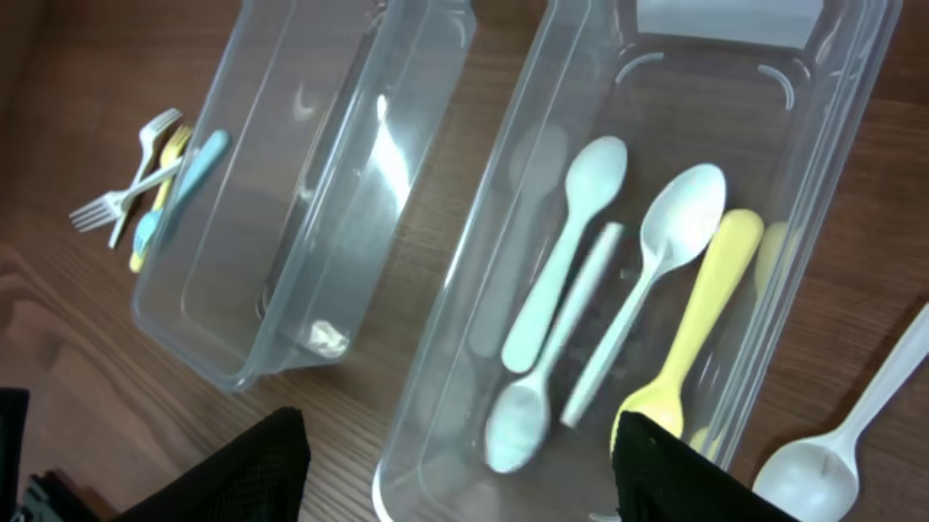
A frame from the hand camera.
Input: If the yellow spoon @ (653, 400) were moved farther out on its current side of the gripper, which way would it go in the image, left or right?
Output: Right
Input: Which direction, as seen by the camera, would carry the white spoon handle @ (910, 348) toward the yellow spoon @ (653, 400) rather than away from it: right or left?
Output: Left
